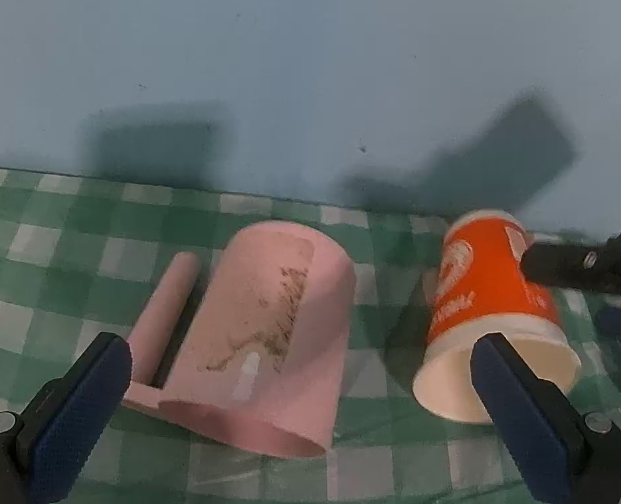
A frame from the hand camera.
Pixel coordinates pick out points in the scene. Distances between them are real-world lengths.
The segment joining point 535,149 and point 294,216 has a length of 6.9 inches.
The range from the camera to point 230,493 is 6.6 inches.
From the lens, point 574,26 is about 6.7 inches away.
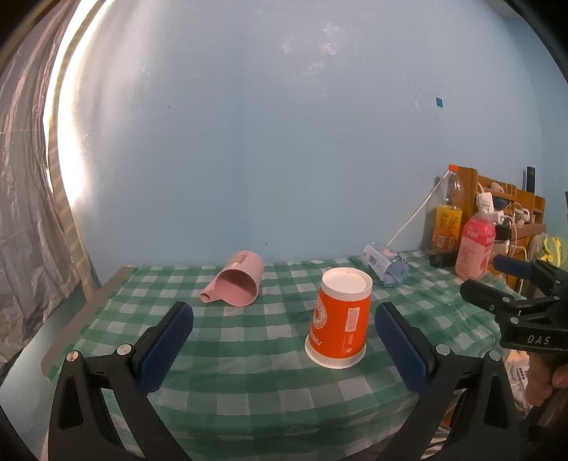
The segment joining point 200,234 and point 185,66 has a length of 16.2 inches.
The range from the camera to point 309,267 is 19.4 inches.
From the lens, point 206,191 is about 17.7 inches away.
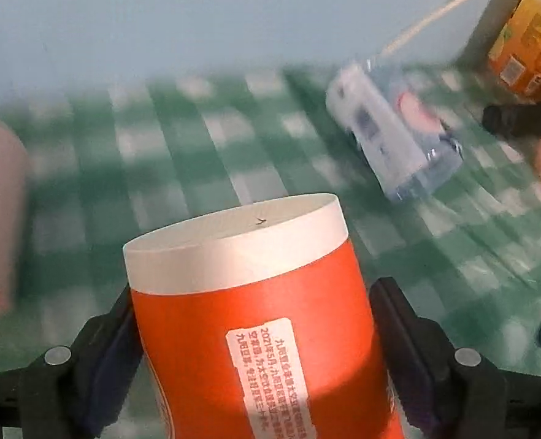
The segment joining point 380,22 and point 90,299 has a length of 13.5 inches.
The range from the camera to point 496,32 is 15.0 inches.
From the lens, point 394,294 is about 4.0 inches away.
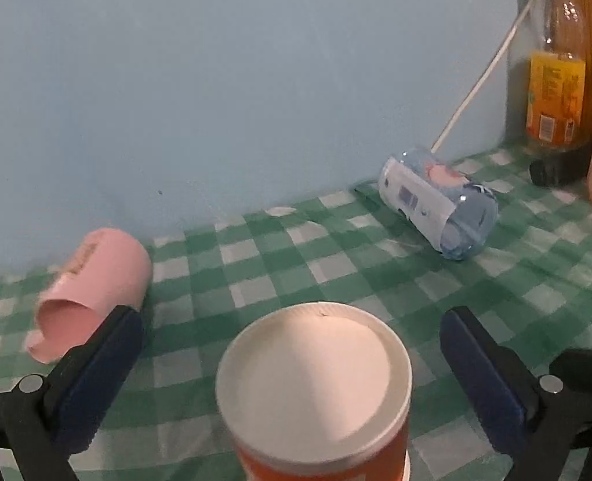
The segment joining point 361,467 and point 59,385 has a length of 3.2 inches.
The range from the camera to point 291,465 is 3.1 inches.
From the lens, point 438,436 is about 6.5 inches away.
